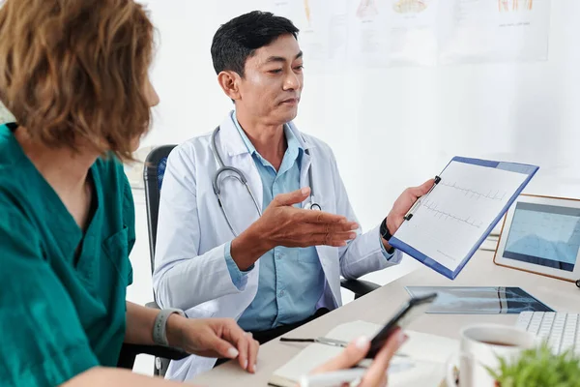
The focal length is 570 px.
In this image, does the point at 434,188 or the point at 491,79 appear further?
the point at 491,79

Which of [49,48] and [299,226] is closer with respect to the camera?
[49,48]

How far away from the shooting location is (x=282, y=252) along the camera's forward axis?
159 cm

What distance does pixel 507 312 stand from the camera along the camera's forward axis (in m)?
1.21

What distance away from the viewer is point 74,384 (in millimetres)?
697

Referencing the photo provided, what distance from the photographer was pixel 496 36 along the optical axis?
1799 millimetres

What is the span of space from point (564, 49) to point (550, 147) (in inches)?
11.6

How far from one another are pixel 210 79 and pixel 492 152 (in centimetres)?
118

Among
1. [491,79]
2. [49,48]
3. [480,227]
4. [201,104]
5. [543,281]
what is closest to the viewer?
[49,48]

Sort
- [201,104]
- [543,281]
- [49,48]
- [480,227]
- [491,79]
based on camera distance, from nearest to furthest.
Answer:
[49,48], [480,227], [543,281], [491,79], [201,104]

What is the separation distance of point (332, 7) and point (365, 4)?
0.44 ft

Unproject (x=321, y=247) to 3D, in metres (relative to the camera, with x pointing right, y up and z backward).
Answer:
(0.09, -0.15, -1.61)

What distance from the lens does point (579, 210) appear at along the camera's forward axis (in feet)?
4.90

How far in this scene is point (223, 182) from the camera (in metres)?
1.59

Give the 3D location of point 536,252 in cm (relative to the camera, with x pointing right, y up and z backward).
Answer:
(66, -16, -154)

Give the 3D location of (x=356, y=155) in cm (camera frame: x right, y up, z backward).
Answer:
(24, 14, -210)

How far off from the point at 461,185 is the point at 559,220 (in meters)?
0.33

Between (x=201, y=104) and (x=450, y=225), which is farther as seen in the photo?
(x=201, y=104)

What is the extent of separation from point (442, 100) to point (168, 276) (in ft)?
3.56

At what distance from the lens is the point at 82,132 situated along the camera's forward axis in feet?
2.67

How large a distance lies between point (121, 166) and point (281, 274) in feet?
2.01

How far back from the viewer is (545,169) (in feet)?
5.84

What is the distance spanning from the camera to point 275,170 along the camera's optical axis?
5.52ft
